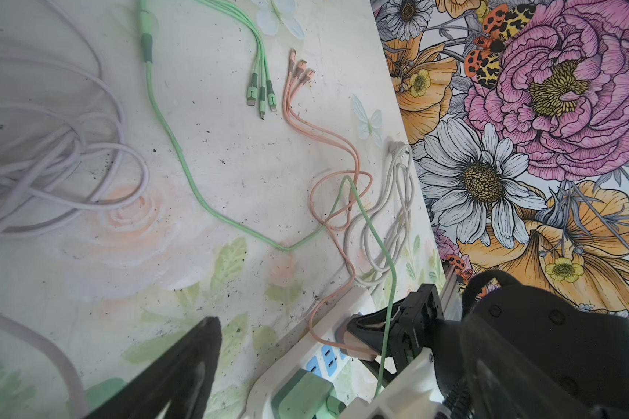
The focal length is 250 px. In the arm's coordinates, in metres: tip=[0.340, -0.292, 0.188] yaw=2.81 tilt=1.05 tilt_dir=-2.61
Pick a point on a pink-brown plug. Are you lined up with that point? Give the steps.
Pink-brown plug: pixel (355, 351)
Going straight down, the gripper lands at: (183, 292)
Offset right in the image: about 0.164 m
Offset up in the image: about -0.068 m
Image right, in the arm's axes = (cos(yaw), sin(yaw)) = (cos(2.81), sin(2.81)) = (-0.946, 0.326)
Image up, in the arm's axes = (-sin(yaw), cos(yaw)) = (-0.326, -0.946)
Move = offset right * image right + offset up * image up = 0.164 * (-0.946, 0.326) + (-0.068) * (-0.326, -0.946) = (-0.133, 0.118) m
New position = tip + move = (0.340, -0.292) + (-0.133, 0.118) = (0.207, -0.174) m
Length of the move = sqrt((-0.133)^2 + 0.118^2) = 0.178 m
Lined up (within 0.02 m)? 0.178 >= 0.02, so no
